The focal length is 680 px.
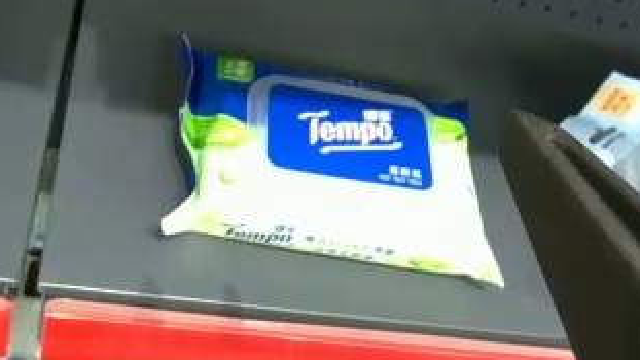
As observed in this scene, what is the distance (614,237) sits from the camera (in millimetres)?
101

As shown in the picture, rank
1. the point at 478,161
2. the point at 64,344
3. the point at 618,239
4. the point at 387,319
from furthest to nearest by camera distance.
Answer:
the point at 478,161
the point at 387,319
the point at 64,344
the point at 618,239

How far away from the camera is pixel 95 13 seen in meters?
0.450

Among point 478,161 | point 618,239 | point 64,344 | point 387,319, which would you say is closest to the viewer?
point 618,239

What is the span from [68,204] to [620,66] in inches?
19.98

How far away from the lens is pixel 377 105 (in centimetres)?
41.9

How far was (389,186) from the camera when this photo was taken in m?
0.392

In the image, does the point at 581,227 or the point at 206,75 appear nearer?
the point at 581,227

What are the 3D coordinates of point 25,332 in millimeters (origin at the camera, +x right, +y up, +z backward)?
(-150, -79, -327)

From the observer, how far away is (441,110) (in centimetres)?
45.1

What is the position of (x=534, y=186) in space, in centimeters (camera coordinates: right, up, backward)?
(3.5, -0.1, -12.3)

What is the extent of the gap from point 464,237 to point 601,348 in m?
0.301

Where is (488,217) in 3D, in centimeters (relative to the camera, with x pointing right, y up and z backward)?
(10.8, -2.4, -47.7)

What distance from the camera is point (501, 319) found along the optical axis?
16.89 inches

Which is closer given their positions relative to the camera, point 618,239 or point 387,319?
point 618,239

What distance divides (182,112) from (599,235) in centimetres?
31.2

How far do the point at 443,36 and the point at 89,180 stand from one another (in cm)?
32.9

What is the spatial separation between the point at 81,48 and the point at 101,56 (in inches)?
0.59

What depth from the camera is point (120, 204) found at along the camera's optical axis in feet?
1.222

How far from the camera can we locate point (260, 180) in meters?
0.361

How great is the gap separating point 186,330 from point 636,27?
0.512 meters

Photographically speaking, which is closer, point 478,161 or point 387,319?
point 387,319

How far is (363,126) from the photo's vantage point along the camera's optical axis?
1.331 ft
